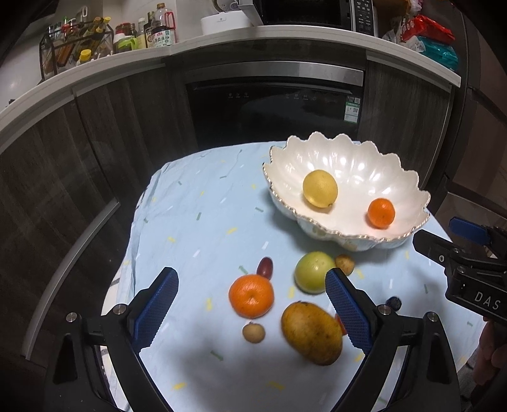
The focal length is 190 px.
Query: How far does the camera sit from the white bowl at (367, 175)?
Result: Close to 33.8 centimeters.
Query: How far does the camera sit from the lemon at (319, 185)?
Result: Close to 26.7 centimeters.
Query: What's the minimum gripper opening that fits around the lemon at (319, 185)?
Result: Somewhere near 5.8 centimeters.
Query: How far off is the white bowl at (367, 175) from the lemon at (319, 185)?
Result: Just about 15.8 centimeters.
